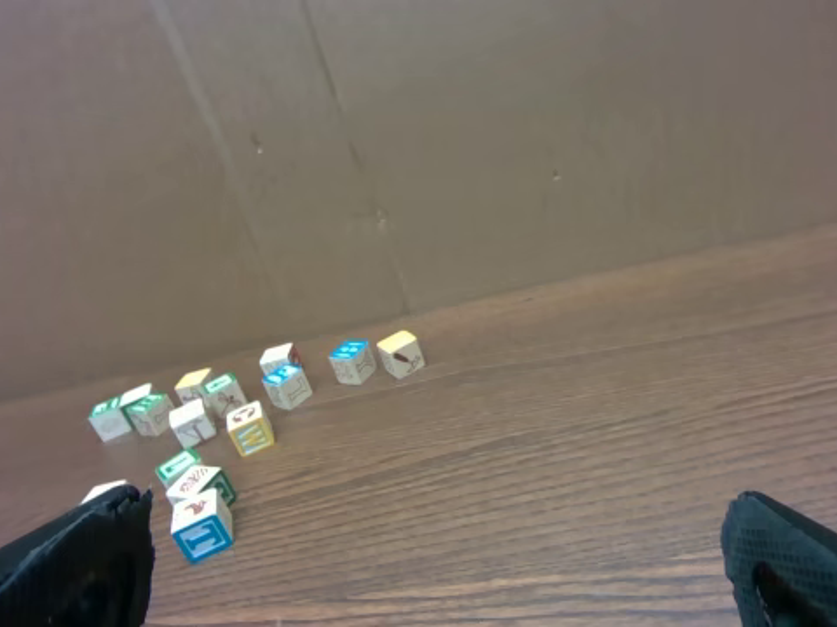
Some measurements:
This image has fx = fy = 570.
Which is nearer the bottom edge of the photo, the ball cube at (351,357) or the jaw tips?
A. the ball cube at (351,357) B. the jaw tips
B. the jaw tips
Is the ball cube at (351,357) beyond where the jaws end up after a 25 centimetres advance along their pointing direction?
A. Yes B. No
A. Yes
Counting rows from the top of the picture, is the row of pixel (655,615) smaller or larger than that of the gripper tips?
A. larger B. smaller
A. larger
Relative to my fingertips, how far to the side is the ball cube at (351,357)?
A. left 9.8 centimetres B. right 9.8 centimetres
A. left 9.8 centimetres
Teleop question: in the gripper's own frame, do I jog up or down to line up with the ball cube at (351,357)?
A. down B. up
A. down
